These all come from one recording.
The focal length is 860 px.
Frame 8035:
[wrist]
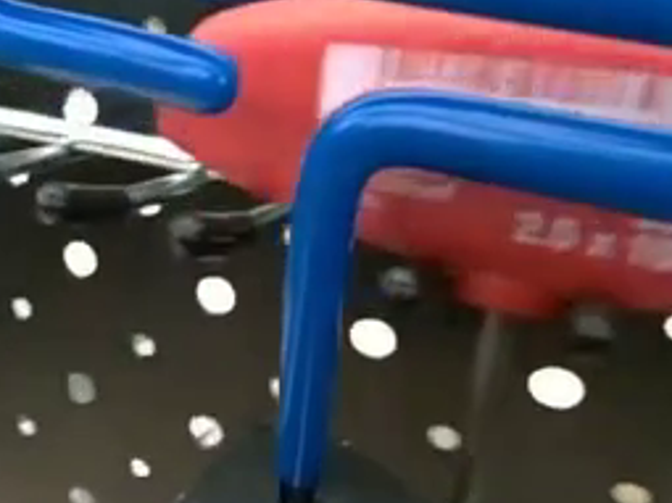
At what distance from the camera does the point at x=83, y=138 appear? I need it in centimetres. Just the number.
11.6
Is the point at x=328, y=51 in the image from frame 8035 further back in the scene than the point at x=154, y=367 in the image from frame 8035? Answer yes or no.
no
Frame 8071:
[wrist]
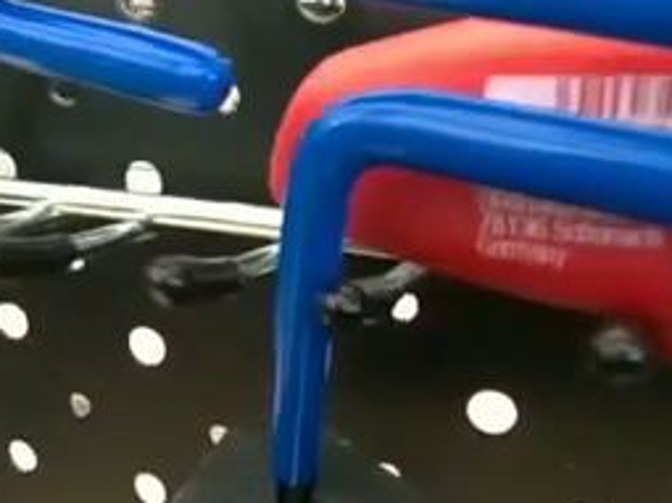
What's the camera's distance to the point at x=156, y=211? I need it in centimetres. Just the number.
10.7
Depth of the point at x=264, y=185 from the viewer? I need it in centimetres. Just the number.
11.1
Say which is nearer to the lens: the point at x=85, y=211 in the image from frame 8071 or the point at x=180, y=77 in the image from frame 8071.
point at x=180, y=77 in the image from frame 8071
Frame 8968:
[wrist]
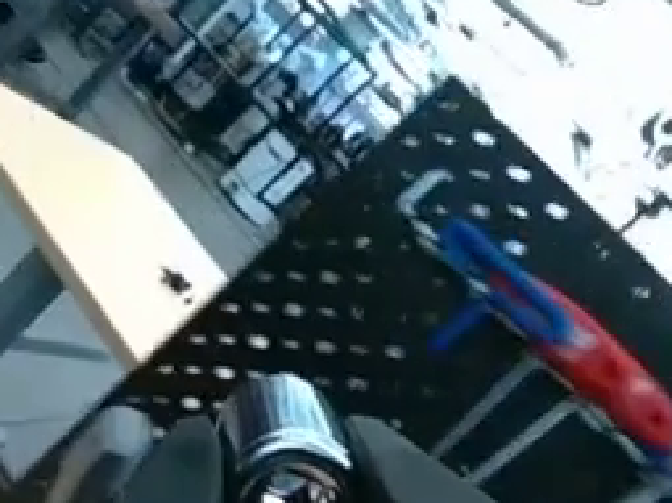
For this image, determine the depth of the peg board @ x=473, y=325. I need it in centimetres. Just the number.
41.6
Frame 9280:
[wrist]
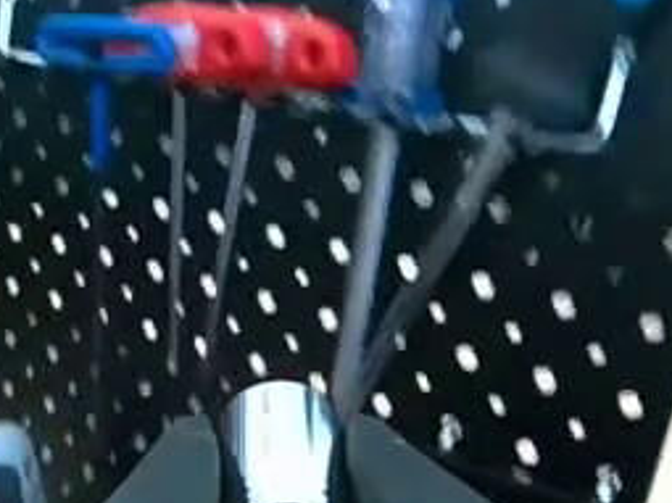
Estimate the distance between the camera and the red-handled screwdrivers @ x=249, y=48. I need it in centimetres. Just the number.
26.2
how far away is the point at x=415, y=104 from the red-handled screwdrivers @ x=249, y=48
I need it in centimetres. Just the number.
5.3
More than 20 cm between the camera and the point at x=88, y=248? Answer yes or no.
yes
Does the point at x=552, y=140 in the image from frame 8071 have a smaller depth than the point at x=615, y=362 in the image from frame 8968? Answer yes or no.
yes
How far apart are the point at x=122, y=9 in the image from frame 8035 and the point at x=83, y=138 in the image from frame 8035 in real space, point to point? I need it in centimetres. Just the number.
1.9
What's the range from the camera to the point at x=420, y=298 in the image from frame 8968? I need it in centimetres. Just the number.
43.2
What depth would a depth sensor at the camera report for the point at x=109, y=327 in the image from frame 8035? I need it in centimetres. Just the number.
14.0
